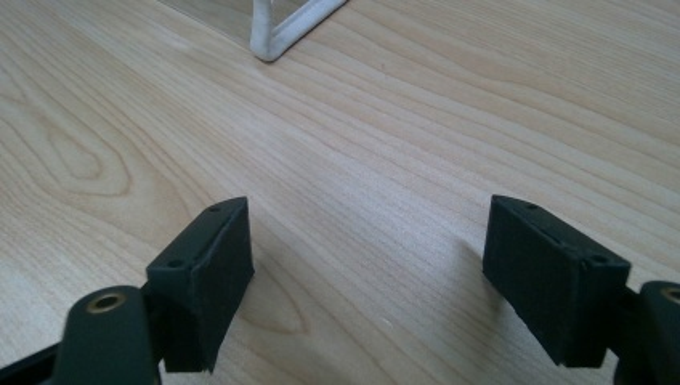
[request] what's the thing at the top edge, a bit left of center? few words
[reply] corner of a white bent rod or tube
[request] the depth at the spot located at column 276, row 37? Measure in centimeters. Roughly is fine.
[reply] 15 centimetres
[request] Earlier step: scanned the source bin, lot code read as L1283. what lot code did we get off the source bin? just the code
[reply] L1283
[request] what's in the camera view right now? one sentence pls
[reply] Two dark gripper fingers are open above a light wood-grain surface, with the corner of a white bent rod or tube at the top edge.
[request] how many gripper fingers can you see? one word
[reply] Two
